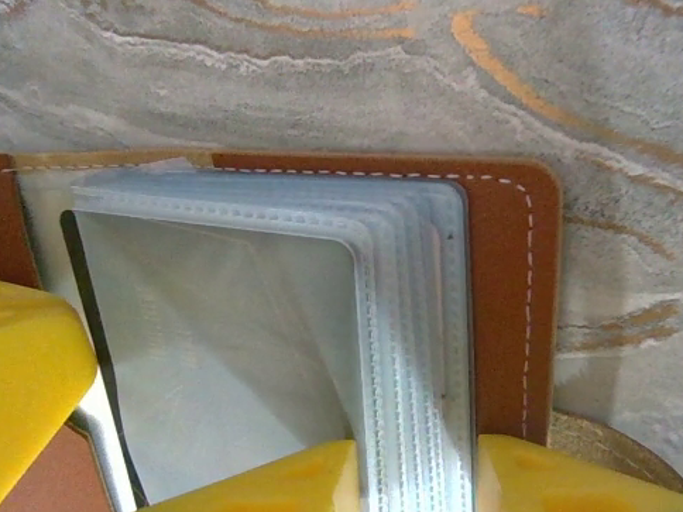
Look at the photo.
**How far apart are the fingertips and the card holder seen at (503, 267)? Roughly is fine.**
The card holder seen at (503, 267) is 4 centimeters away.

